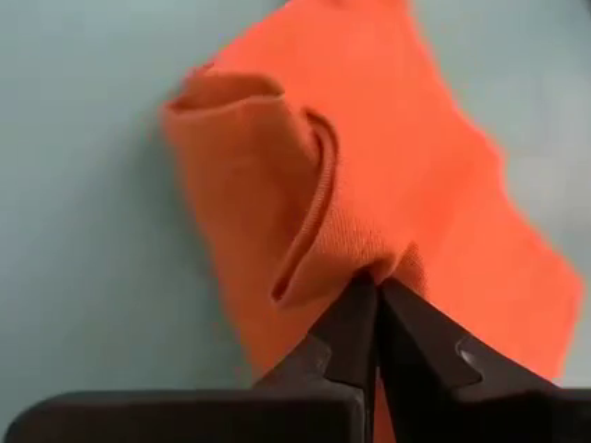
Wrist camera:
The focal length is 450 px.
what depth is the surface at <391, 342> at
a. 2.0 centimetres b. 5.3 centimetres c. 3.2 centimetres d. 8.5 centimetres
d. 8.5 centimetres

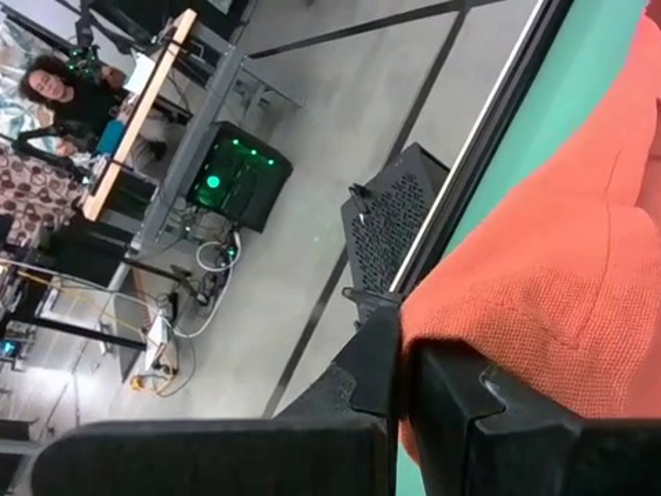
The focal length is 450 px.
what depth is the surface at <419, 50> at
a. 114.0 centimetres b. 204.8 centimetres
b. 204.8 centimetres

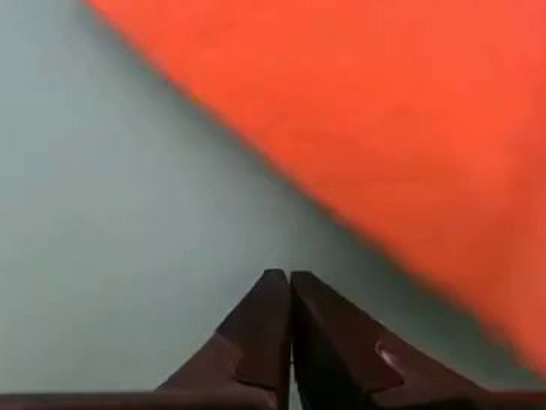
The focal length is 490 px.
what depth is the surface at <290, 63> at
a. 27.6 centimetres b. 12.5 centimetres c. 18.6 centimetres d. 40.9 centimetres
b. 12.5 centimetres

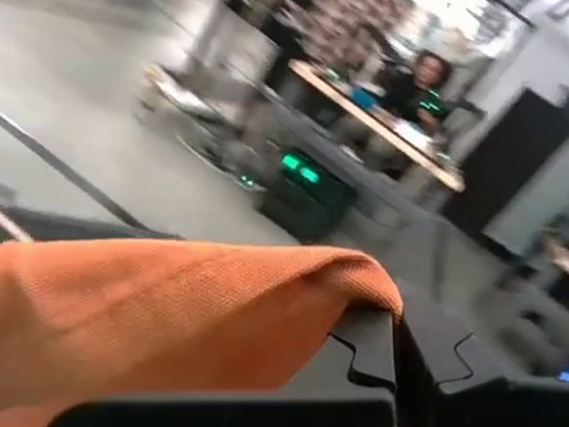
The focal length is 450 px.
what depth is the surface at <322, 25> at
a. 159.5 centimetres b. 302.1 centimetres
b. 302.1 centimetres

